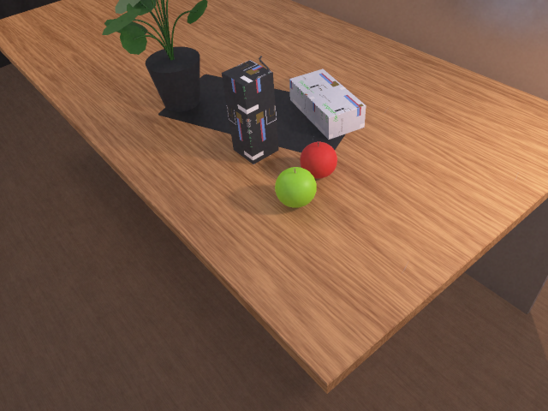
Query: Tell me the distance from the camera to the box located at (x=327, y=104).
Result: roughly 1114 mm
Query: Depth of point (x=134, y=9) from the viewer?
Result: roughly 1081 mm
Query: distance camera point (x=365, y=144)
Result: roughly 1097 mm
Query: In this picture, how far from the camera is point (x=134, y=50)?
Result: roughly 1060 mm
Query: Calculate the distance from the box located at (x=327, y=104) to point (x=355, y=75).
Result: roughly 256 mm
